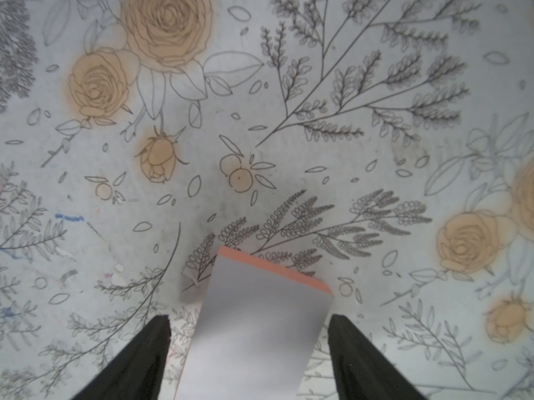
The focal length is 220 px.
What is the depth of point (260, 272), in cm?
9.5
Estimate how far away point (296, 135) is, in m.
0.099
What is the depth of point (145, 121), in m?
0.102
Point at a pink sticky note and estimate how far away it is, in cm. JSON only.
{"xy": [266, 306], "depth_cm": 9.7}
